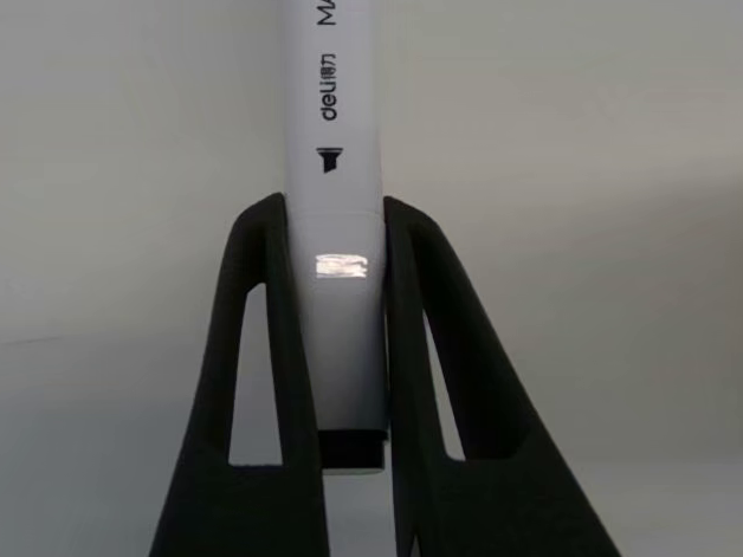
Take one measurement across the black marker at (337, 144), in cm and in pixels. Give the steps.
Real size ≈ 1.4 cm
Opposite edges: (287, 147), (378, 142)
Size in pixels = √((378 − 287)² + (147 − 142)²) = 91 px
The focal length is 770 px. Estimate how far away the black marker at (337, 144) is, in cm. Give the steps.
Distance from the camera = focal length × real size ÷ size in pixels = 770 × 1.4 ÷ 91 = 11.8 cm
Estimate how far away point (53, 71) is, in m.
0.164
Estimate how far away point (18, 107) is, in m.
0.163
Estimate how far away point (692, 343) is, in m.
0.167
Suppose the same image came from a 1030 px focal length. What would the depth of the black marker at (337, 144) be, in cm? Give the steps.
Distance from the camera = focal length × real size ÷ size in pixels = 1030 × 1.4 ÷ 91 = 15.8 cm
